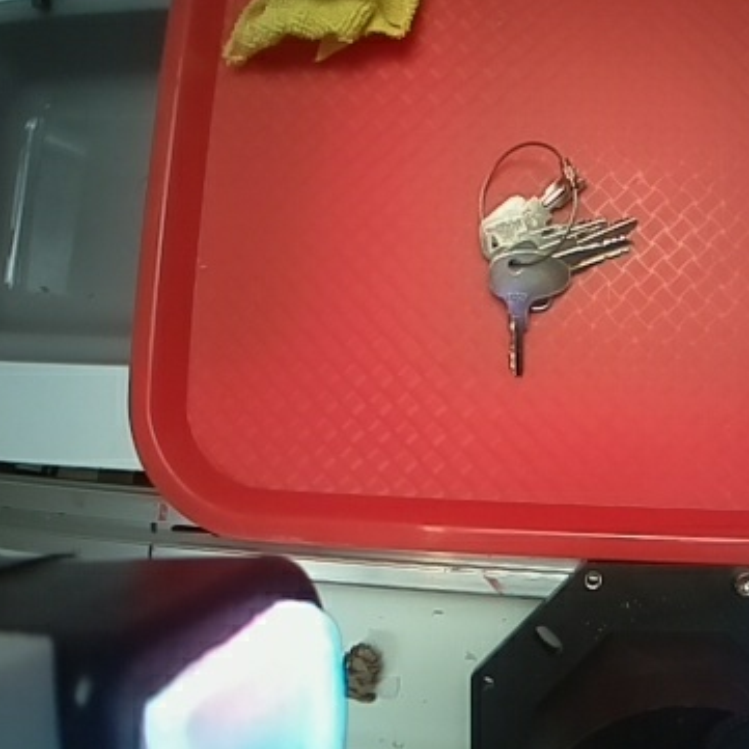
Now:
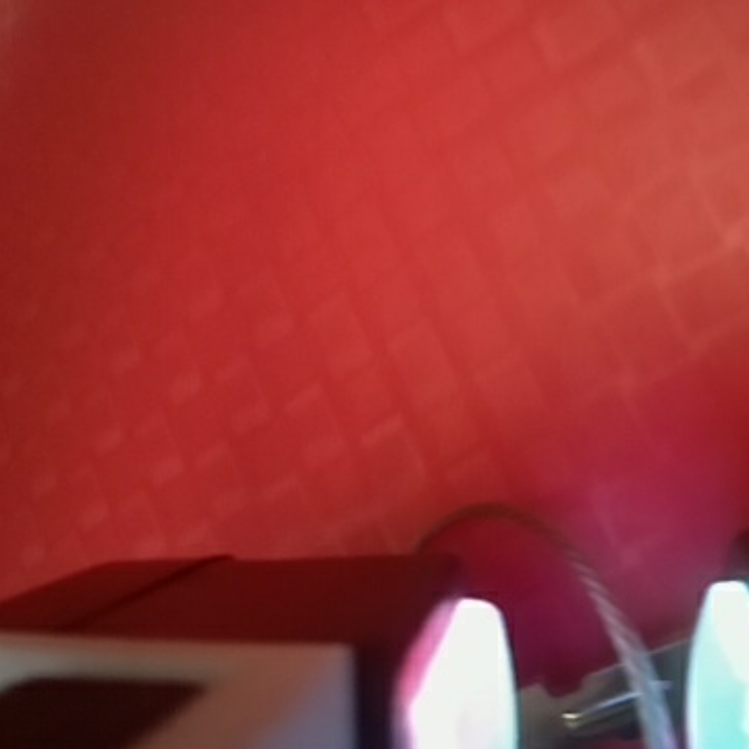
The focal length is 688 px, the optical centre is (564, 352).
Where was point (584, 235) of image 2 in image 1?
[470, 145]
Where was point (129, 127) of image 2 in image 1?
[314, 150]
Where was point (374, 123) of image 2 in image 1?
[403, 131]
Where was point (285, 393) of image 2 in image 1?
[394, 211]
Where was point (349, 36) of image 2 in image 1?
[388, 110]
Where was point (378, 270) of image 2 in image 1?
[415, 169]
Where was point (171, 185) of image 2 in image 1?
[336, 164]
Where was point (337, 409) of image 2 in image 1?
[412, 210]
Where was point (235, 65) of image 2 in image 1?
[351, 124]
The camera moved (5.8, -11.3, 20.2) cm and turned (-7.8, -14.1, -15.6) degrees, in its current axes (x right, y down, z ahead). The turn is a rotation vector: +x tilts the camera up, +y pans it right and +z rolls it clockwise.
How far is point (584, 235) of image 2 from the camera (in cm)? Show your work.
Match in image 1: (470, 145)
Lens distortion: small
Corrected for the turn = (470, 145) rotated by (7.8, 14.1, 15.6) degrees = (714, 41)
Parallax in y = 41 - 235 = -194 px
Pixels from centre = 41 - 352 = -311 px
Depth = (focal length * move down - pixels from centre * move ahead) / parallax = (688 * (-11.3) - (-311) * 20.2) / (-194) = (-7774.4 - (-6282.2)) / (-194) = -1492.2 / (-194) = 7.7 cm
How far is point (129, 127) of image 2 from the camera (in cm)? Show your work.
Match in image 1: (314, 150)
Lens distortion: too large to triangulate
Estimated depth ≈ 9.4 cm
